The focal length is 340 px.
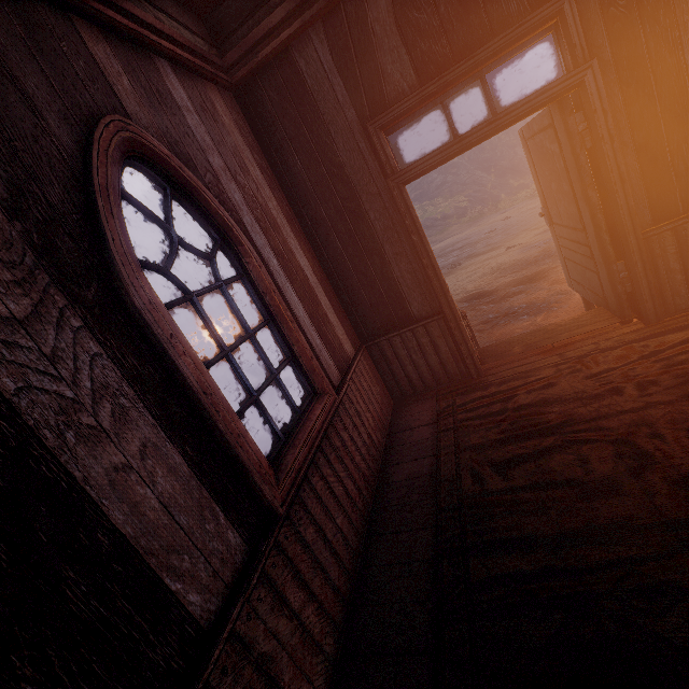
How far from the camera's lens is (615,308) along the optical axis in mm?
3494

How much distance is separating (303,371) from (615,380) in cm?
252

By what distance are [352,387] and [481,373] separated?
1.52 m

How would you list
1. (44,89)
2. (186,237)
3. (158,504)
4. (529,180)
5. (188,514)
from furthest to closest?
1. (186,237)
2. (529,180)
3. (44,89)
4. (188,514)
5. (158,504)

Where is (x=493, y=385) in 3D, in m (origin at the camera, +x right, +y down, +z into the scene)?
(1.54, 0.43, 3.55)

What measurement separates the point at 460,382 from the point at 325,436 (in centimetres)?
201

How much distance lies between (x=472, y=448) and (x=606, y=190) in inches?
98.5

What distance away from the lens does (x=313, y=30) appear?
306 centimetres

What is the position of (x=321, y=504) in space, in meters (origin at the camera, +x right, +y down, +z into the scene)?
(-0.15, 1.05, 2.27)

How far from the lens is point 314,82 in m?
3.21

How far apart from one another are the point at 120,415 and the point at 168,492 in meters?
0.38

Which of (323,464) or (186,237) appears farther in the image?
(186,237)

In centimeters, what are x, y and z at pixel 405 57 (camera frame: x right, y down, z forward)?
(53, -248, 297)

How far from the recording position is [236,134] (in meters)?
3.18

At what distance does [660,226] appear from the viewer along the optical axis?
2982 mm

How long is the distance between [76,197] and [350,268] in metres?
2.59

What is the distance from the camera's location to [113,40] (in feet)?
7.04

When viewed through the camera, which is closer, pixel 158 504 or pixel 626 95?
pixel 158 504

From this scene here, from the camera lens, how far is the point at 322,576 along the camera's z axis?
2033mm

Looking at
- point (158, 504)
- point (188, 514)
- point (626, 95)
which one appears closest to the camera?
point (158, 504)

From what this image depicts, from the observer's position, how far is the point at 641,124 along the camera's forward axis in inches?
109

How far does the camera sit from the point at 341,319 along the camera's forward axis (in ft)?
12.7

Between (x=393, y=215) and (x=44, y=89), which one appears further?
(x=393, y=215)
